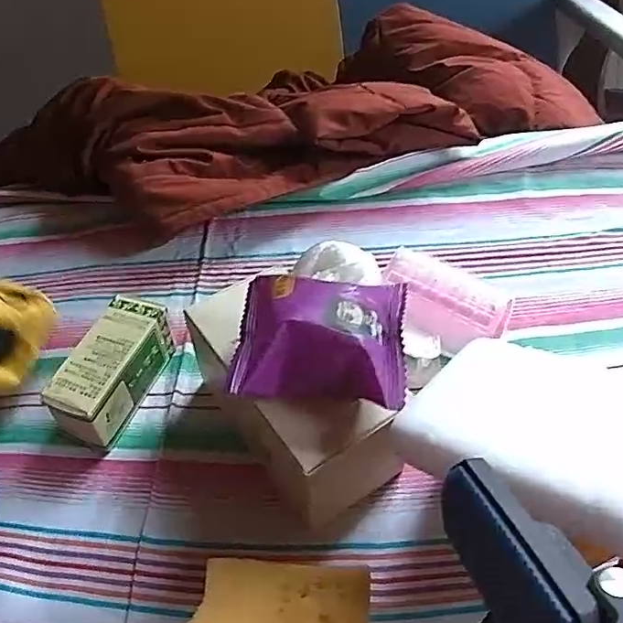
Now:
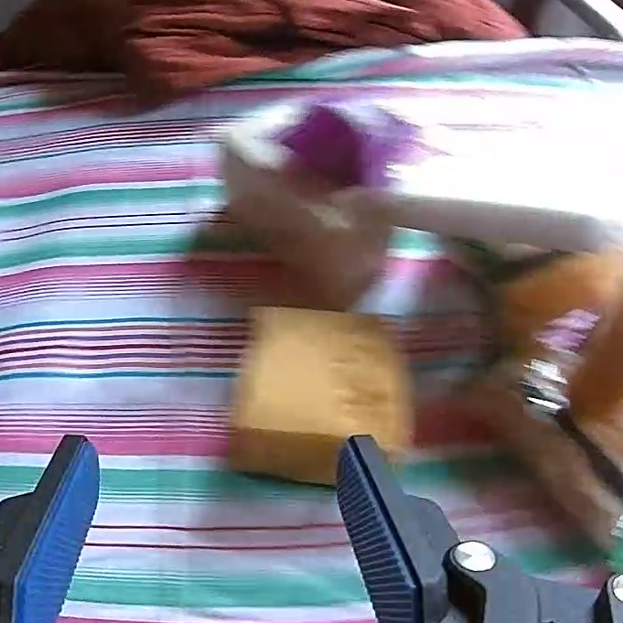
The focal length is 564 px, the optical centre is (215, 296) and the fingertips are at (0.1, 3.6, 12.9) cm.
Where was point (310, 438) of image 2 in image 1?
out of view
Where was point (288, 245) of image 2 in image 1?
[267, 455]
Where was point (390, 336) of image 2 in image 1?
[380, 582]
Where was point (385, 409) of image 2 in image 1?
out of view
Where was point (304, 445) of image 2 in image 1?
out of view
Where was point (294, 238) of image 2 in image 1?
[270, 453]
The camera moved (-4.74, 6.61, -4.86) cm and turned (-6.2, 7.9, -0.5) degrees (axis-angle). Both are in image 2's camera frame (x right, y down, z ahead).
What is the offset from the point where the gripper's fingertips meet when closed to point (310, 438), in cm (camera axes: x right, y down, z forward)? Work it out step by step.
Match in image 1: out of view, so can't triangulate
Depth by eye ~ 19.1 cm
Right of the camera ~ 3.3 cm
Down from the camera ~ 5.0 cm
From the fingertips = (right, down, depth) - fingertips = (3.3, 5.0, 19.1) - (0.1, 3.6, 12.9) = (3.2, 1.4, 6.2) cm
Between the fingers? no
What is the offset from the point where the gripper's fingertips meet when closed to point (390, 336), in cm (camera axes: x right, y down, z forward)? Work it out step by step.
Match in image 1: (380, 582)
Lens distortion: too large to triangulate
Depth by eye ~ 22.5 cm
Right of the camera ~ 7.2 cm
Down from the camera ~ 1.6 cm
From the fingertips = (right, down, depth) - fingertips = (7.2, 1.6, 22.5) - (0.1, 3.6, 12.9) = (7.1, -2.0, 9.6) cm
Between the fingers? no
